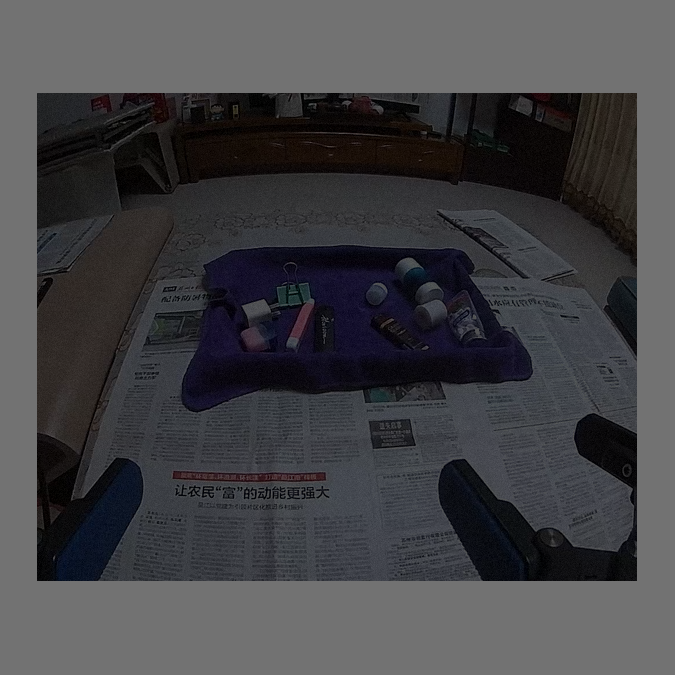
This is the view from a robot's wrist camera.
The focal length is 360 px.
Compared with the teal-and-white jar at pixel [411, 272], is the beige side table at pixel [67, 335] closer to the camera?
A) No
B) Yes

B

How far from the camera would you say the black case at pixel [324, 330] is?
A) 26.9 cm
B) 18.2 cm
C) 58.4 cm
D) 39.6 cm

D

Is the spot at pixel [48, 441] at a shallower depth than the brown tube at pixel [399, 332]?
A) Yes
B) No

A

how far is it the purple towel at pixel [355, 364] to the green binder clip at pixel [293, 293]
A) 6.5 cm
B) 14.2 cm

B

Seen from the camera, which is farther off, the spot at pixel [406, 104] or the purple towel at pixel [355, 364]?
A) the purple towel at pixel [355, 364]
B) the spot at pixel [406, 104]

B

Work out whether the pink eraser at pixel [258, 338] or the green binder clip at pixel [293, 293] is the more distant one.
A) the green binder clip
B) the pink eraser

A

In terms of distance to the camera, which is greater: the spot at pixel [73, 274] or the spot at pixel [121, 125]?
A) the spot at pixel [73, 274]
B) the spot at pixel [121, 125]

B

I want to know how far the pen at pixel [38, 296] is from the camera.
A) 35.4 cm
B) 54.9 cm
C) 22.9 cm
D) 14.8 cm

A

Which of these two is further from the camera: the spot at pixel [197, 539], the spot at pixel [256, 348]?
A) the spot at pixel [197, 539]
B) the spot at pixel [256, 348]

B

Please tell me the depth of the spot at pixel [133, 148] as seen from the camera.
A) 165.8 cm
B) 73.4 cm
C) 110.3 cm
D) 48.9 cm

A

